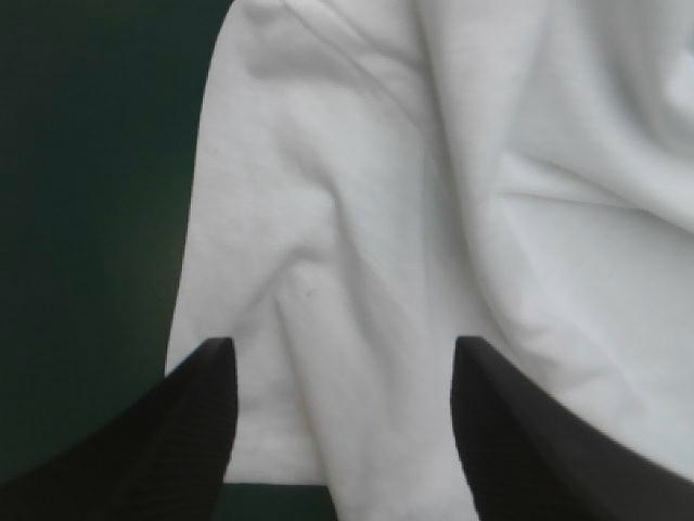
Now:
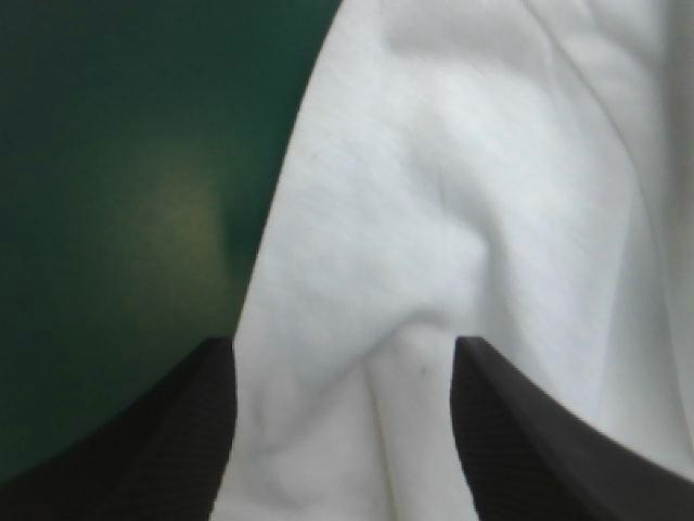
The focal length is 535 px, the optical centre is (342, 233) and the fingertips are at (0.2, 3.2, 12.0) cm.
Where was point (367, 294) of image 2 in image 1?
[262, 242]
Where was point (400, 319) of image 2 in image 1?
[286, 256]
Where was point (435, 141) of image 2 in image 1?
[292, 133]
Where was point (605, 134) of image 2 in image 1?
[400, 116]
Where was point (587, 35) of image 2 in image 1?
[371, 54]
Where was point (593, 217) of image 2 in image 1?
[399, 172]
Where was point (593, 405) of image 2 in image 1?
[420, 299]
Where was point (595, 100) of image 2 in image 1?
[389, 95]
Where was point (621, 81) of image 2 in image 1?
[401, 81]
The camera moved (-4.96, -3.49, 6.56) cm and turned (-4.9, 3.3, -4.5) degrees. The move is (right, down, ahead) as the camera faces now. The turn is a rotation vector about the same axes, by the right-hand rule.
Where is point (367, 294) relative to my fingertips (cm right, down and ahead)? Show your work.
In image 1: (262, 242)
Lens distortion: small
Without the rotation = (262, 242) rotated by (4.9, -3.3, 4.5) degrees = (231, 188)
Shift in x = 231 - 367 = -136 px
Pixels from centre = 231 - 342 = -111 px
Depth = (focal length * move right - pixels from centre * move ahead) / shift = (535 * (-4.96) - (-111) * 6.56) / (-136) = (-2653.6 - (-728.16)) / (-136) = -1925.44 / (-136) = 14.2 cm
Right of the camera = (x - centre x) * depth / focal length = (367 - 342) * 14.2 / 535 = 0.7 cm
Down from the camera = (y - centre y) * depth / focal length = (294 - 233) * 14.2 / 535 = 1.6 cm
From the fingertips = (right, down, depth) - fingertips = (0.7, 1.6, 14.2) - (0.2, 3.2, 12.0) = (0.5, -1.6, 2.2) cm
Is that point where the fingertips would close? no
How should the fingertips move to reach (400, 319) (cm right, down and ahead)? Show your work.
In image 1: (286, 256)
Lens distortion: small
Without the rotation = (286, 256) rotated by (4.9, -3.3, 4.5) degrees = (255, 205)
Shift in x = 255 - 400 = -145 px
Pixels from centre = 255 - 342 = -87 px
Depth = (focal length * move right - pixels from centre * move ahead) / shift = (535 * (-4.96) - (-87) * 6.56) / (-145) = (-2653.6 - (-570.72)) / (-145) = -2082.88 / (-145) = 14.4 cm
Right of the camera = (x - centre x) * depth / focal length = (400 - 342) * 14.4 / 535 = 1.6 cm
Down from the camera = (y - centre y) * depth / focal length = (319 - 233) * 14.4 / 535 = 2.3 cm
From the fingertips = (right, down, depth) - fingertips = (1.6, 2.3, 14.4) - (0.2, 3.2, 12.0) = (1.4, -0.9, 2.4) cm
Is that point where the fingertips would close? no
